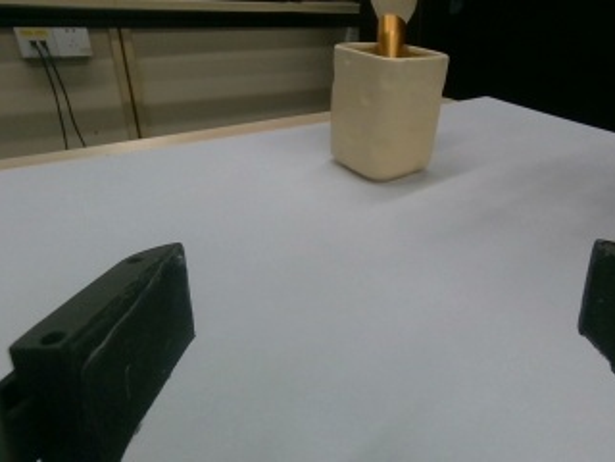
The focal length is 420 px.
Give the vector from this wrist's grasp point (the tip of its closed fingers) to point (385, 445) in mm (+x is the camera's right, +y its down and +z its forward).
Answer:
(12, 80, 55)

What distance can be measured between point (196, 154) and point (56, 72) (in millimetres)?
1119

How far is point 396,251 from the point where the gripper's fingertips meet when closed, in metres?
0.180

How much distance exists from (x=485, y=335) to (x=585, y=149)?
15.49 inches

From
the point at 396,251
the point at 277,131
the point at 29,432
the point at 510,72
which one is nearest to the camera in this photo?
the point at 29,432

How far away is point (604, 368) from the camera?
19.9cm

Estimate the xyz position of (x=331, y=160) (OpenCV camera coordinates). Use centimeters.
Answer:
(2.5, -7.1, 42.5)

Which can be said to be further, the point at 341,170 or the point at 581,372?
the point at 341,170

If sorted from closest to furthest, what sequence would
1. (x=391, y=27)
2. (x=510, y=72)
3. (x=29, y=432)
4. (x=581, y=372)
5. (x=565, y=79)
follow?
(x=29, y=432)
(x=581, y=372)
(x=391, y=27)
(x=565, y=79)
(x=510, y=72)

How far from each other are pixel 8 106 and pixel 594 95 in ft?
4.957

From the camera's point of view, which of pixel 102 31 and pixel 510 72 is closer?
pixel 510 72

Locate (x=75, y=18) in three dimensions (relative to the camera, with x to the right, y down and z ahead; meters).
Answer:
(-0.494, -0.456, 0.936)

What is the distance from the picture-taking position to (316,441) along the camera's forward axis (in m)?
0.169

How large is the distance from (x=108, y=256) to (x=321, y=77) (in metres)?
1.725

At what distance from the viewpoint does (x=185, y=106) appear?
1.551m

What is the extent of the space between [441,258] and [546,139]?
34.6cm

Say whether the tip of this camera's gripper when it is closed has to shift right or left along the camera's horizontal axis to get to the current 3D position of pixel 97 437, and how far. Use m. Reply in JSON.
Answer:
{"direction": "left", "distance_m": 0.050}

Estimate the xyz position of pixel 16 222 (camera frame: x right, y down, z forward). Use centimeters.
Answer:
(-20.4, -0.6, 31.0)

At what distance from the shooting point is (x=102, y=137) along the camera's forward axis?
1433mm

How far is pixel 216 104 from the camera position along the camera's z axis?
161.5 centimetres

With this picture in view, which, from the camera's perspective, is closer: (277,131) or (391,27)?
(391,27)

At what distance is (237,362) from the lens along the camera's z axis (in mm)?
204

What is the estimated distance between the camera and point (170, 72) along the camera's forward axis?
1.464m

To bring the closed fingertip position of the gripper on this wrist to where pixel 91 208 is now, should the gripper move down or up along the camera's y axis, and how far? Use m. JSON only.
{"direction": "up", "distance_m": 0.024}

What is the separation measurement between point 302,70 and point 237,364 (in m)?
1.732

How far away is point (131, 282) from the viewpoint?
76mm

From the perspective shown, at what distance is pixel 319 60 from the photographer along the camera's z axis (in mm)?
1795
